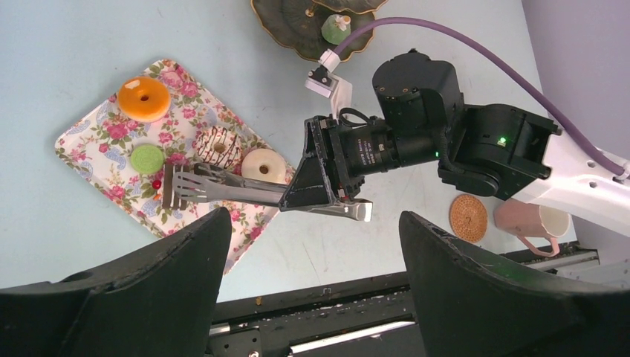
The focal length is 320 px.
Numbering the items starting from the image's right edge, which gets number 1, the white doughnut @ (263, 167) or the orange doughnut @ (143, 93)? the white doughnut
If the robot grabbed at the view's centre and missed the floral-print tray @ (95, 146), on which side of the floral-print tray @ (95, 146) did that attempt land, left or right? right
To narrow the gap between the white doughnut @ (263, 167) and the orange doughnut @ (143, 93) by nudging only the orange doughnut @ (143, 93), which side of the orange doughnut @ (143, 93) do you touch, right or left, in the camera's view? left
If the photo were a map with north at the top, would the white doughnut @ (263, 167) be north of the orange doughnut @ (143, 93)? no
